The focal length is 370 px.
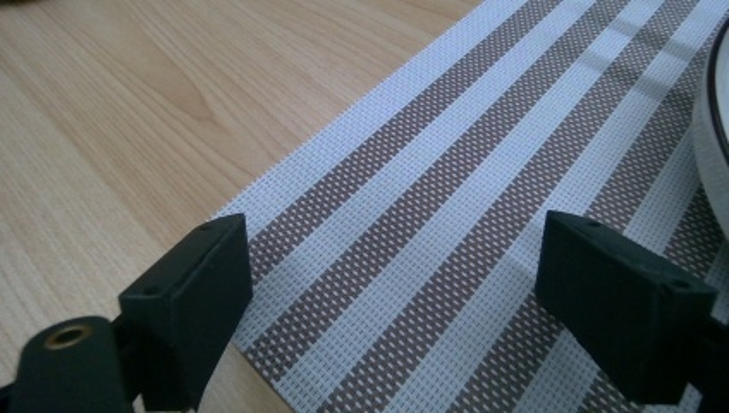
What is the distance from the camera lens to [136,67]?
14.4cm

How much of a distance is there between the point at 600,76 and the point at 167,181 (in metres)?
0.161

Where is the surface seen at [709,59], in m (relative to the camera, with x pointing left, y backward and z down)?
(-0.093, -0.100, -0.040)

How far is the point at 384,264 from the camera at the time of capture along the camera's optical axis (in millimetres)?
105

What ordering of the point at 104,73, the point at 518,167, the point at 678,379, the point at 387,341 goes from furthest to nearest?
the point at 104,73 > the point at 518,167 > the point at 387,341 > the point at 678,379

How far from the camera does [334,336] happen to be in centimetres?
9.5

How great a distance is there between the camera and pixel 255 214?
0.368ft

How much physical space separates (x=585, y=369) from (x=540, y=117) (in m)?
0.083

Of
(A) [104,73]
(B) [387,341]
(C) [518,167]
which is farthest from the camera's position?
(A) [104,73]

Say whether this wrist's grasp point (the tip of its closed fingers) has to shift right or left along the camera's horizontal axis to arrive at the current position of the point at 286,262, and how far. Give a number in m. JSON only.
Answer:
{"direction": "left", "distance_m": 0.031}

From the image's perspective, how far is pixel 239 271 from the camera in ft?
0.268

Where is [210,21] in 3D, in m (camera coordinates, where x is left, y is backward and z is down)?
(0.065, -0.158, -0.079)

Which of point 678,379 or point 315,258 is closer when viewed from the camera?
point 678,379

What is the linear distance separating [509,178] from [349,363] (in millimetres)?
75

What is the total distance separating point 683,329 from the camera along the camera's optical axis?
57 mm

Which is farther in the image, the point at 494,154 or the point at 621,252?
the point at 494,154

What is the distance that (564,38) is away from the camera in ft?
0.504

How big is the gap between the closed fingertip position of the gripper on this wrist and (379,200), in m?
0.011

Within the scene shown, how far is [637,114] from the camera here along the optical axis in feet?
0.437

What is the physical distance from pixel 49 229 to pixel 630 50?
217mm

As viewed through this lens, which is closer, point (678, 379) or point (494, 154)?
point (678, 379)

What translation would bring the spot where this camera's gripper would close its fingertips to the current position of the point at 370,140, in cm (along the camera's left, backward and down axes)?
(0.6, -1.4, -3.1)

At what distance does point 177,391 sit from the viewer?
0.201ft

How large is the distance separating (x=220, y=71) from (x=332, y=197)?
0.072 meters

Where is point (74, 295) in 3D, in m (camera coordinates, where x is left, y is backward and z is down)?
(0.078, -0.100, 0.024)

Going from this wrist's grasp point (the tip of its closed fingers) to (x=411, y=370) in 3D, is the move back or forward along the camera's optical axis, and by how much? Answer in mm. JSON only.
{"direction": "back", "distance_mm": 21}

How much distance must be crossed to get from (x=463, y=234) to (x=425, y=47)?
0.084 metres
